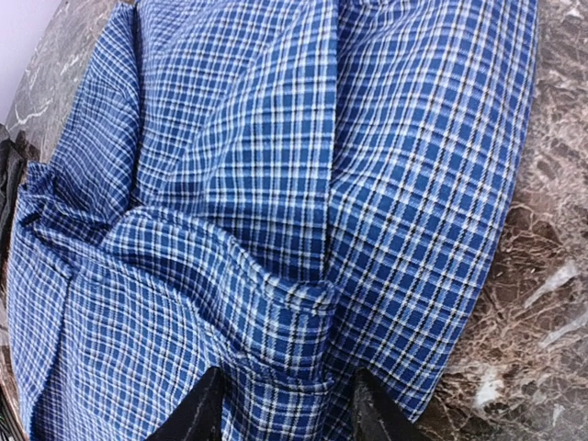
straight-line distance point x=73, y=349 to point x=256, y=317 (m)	0.108
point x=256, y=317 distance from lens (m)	0.083
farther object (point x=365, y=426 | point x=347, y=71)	point x=347, y=71
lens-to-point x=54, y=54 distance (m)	0.307
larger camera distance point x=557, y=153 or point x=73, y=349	point x=73, y=349
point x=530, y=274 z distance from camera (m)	0.080
